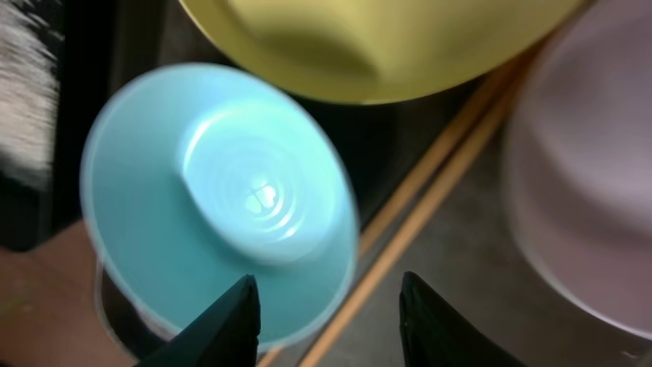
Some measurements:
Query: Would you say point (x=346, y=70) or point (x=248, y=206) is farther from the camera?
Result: point (x=248, y=206)
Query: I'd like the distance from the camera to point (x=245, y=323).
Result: about 79 mm
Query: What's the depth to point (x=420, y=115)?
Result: about 142 mm
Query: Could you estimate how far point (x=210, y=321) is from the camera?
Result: about 67 mm
